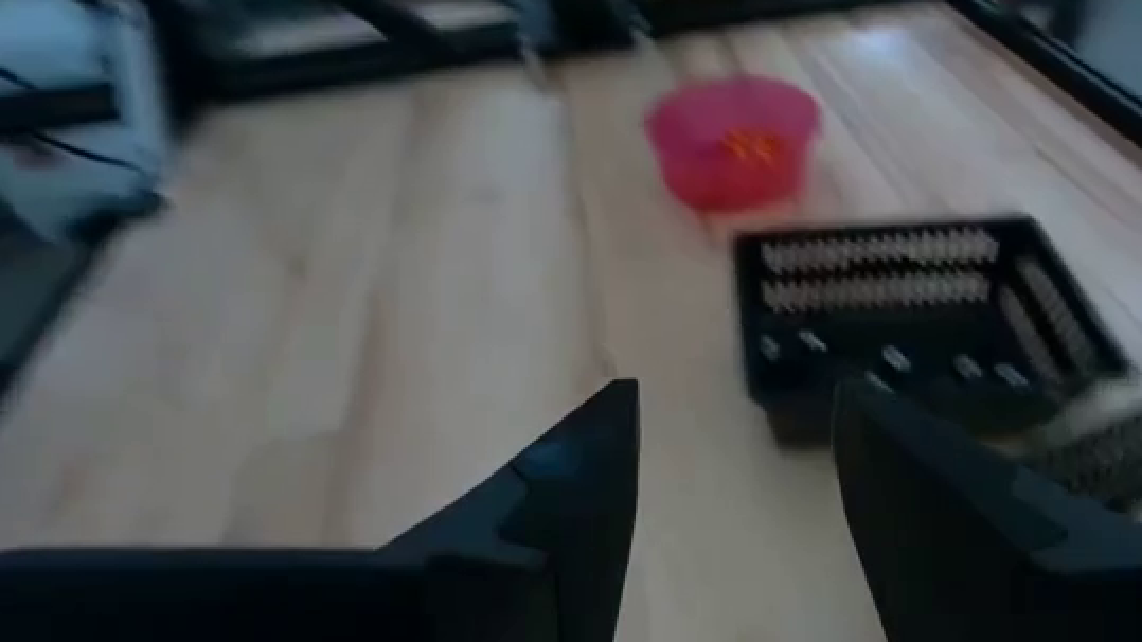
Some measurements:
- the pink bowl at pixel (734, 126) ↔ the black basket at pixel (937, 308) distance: 0.205m
